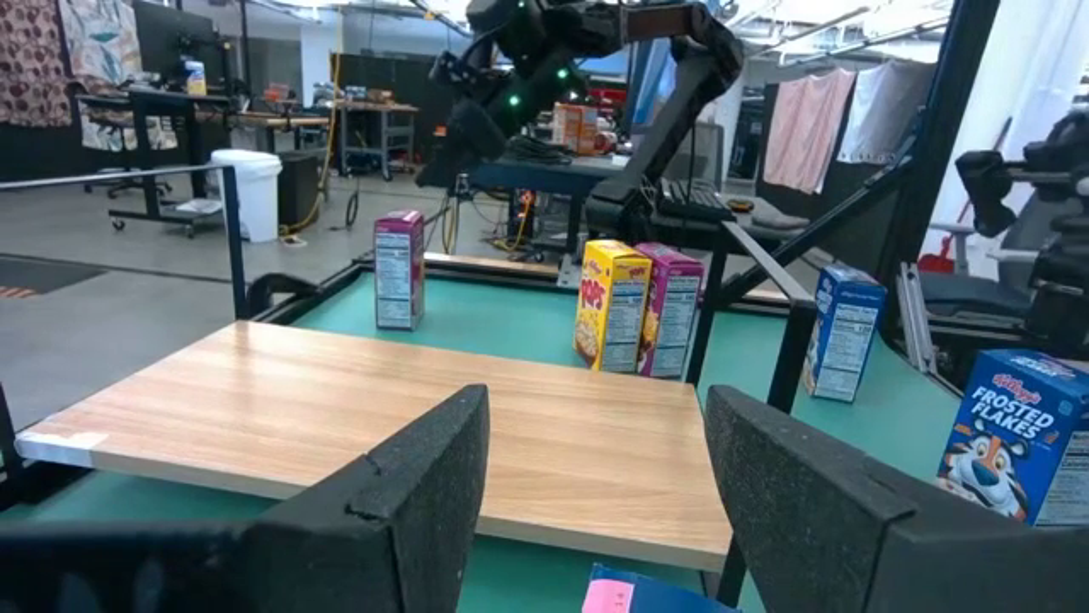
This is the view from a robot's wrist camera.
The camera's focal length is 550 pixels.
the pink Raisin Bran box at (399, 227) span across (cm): 4.9
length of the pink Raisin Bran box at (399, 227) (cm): 12.3
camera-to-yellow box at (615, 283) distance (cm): 50.0
